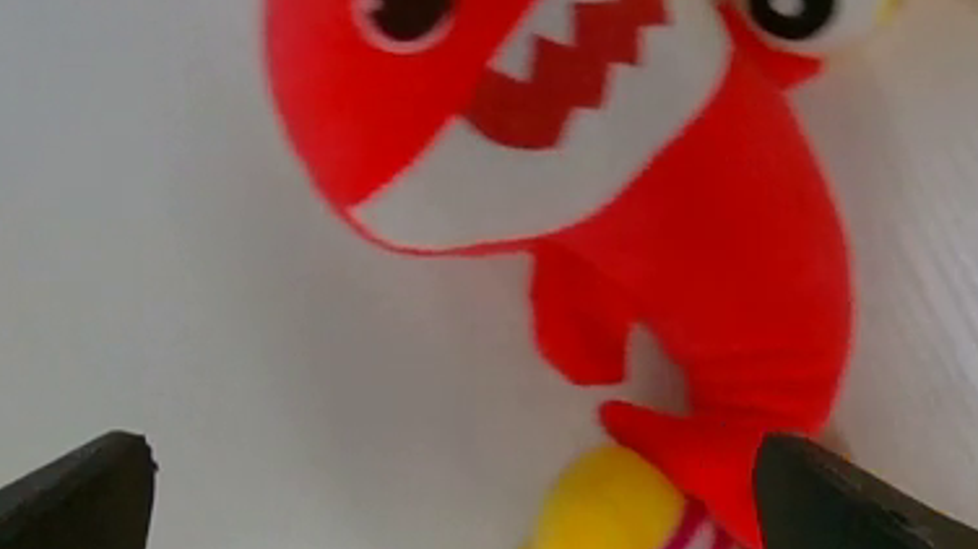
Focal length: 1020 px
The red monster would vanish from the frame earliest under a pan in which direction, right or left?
Left.
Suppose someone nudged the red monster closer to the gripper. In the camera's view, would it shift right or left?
Left.
